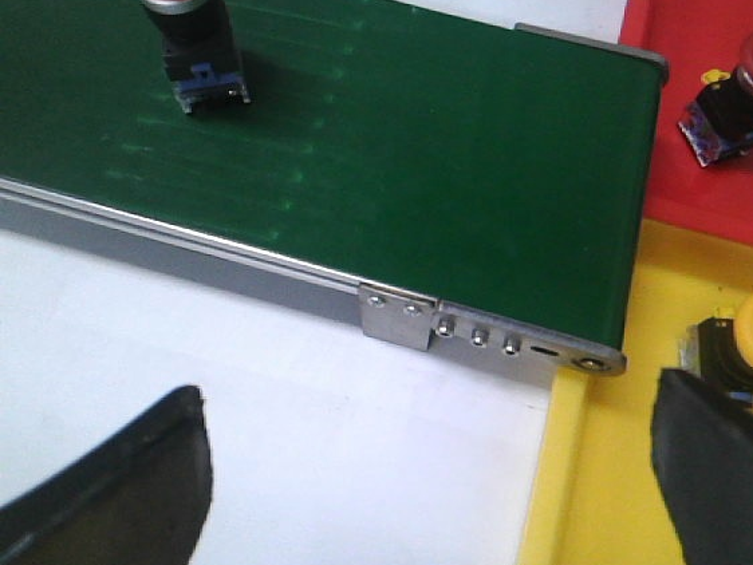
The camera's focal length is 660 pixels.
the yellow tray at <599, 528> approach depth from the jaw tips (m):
0.14
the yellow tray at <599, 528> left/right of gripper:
right
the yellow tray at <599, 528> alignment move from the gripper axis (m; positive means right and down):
(0.08, 0.15)
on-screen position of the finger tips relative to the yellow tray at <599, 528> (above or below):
above
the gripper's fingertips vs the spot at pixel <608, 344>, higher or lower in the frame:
lower
